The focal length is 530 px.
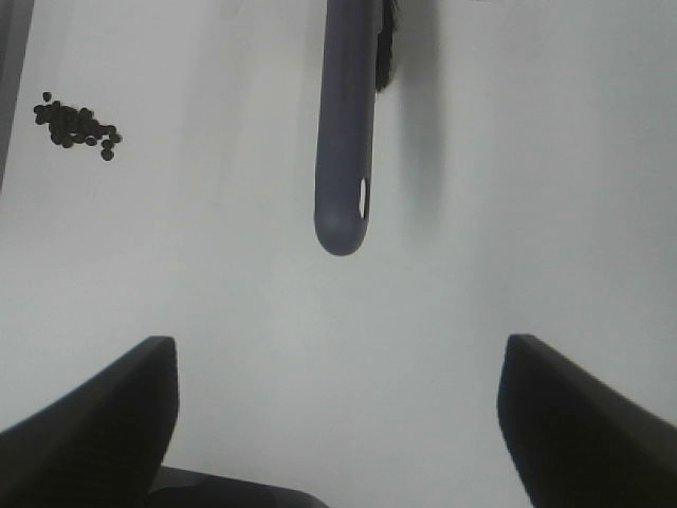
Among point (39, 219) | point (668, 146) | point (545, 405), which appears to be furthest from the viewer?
point (39, 219)

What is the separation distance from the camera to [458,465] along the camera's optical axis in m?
0.380

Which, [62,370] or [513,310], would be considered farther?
[62,370]

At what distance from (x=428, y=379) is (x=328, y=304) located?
0.302 feet

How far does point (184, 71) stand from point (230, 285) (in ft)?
0.593

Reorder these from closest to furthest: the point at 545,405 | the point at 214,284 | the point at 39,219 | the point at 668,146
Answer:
1. the point at 545,405
2. the point at 668,146
3. the point at 214,284
4. the point at 39,219

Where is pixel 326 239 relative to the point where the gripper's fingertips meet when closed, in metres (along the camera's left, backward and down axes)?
(0.007, -0.149, -0.029)

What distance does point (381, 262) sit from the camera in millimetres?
398

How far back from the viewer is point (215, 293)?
42.4 cm

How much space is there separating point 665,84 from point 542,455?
35.6cm

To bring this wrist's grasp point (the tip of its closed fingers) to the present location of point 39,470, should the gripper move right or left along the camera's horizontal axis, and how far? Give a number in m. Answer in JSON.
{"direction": "left", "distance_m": 0.038}

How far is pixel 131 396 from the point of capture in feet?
0.309

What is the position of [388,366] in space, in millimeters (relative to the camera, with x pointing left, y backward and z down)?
(-37, -393, 97)

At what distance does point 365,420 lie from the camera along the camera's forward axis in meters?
0.395

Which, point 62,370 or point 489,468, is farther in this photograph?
point 62,370

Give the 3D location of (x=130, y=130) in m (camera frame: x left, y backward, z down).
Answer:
(0.174, -0.446, -0.088)

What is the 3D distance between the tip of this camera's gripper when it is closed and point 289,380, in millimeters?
301

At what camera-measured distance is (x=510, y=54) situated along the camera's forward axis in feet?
1.277

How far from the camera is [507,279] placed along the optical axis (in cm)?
38.0

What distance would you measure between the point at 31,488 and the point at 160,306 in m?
0.385

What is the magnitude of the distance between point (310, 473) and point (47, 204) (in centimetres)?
31.3

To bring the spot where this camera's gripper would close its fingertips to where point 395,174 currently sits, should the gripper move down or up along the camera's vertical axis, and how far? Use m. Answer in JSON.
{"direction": "up", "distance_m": 0.078}

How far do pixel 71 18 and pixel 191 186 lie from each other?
18.8cm

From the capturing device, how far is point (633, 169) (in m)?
0.368

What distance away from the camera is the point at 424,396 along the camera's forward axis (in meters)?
0.387

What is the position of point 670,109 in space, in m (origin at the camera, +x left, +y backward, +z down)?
(-0.227, -0.366, -0.086)

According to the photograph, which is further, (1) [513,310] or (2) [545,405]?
(1) [513,310]
